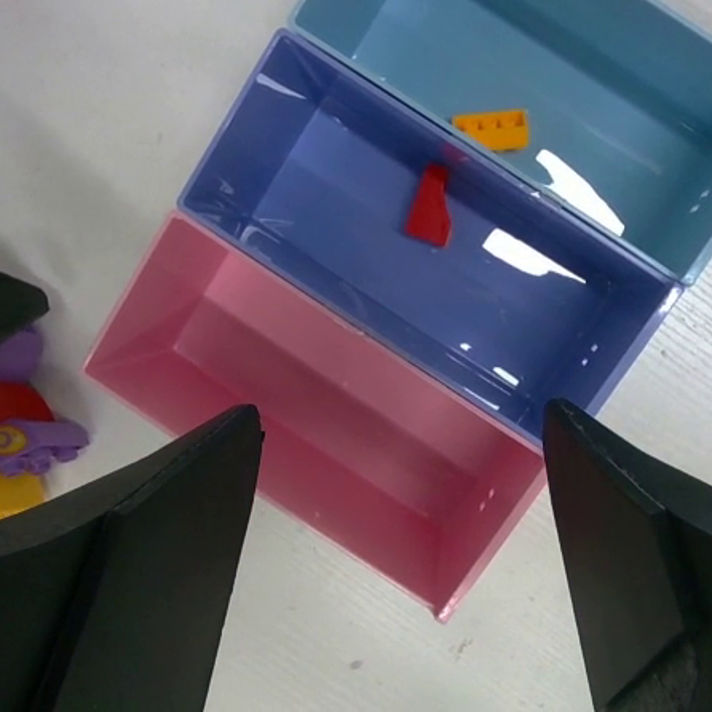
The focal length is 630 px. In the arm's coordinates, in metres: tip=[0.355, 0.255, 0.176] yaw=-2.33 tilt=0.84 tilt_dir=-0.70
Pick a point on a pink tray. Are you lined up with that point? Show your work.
Pink tray: pixel (379, 457)
Where the gripper would land if it went straight down: (425, 380)
Error right in the image ≈ -0.028 m
Error up in the image ≈ -0.043 m
Image right, in the arm's axes = (cos(yaw), sin(yaw)) = (cos(-2.33), sin(-2.33)) = (-0.688, -0.725)
Image up, in the arm's axes = (-sin(yaw), cos(yaw)) = (0.725, -0.688)
Move = error right * image right + error up * image up = -0.028 * (-0.688, -0.725) + (-0.043) * (0.725, -0.688) = (-0.012, 0.050) m
Target = tip + move = (0.355, 0.255) + (-0.012, 0.050) = (0.343, 0.305) m
Distance to move = sqrt((-0.012)^2 + 0.050^2) = 0.051 m
Lined up (within 0.02 m)? 0.051 >= 0.02, so no
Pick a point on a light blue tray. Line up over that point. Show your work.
Light blue tray: pixel (660, 128)
Where the gripper would land if it went straight down: (425, 380)
Error right in the image ≈ 0.100 m
Error up in the image ≈ 0.103 m
Image right, in the arm's axes = (cos(yaw), sin(yaw)) = (cos(-2.33), sin(-2.33)) = (-0.688, -0.725)
Image up, in the arm's axes = (-sin(yaw), cos(yaw)) = (0.725, -0.688)
Move = error right * image right + error up * image up = 0.100 * (-0.688, -0.725) + 0.103 * (0.725, -0.688) = (0.006, -0.143) m
Target = tip + move = (0.355, 0.255) + (0.006, -0.143) = (0.361, 0.112) m
Distance to move = sqrt(0.006^2 + (-0.143)^2) = 0.143 m
Already lined up (within 0.02 m)? 0.143 >= 0.02, so no
